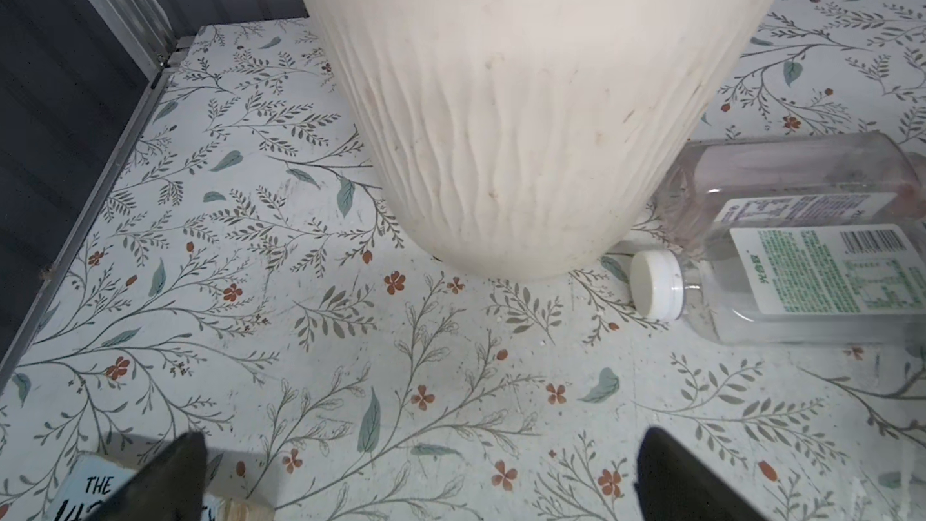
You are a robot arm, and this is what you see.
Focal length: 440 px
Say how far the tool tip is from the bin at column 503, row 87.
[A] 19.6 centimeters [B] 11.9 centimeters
B
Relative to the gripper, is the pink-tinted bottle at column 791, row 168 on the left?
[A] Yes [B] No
B
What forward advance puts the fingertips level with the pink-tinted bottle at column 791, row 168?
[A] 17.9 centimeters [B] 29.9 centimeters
A
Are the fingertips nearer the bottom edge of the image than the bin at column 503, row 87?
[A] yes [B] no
A
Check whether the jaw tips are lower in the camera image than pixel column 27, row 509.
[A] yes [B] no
B
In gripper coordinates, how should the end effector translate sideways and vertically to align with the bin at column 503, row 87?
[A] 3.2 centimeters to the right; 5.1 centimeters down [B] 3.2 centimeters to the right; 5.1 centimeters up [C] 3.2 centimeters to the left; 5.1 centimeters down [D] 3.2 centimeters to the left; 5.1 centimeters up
B
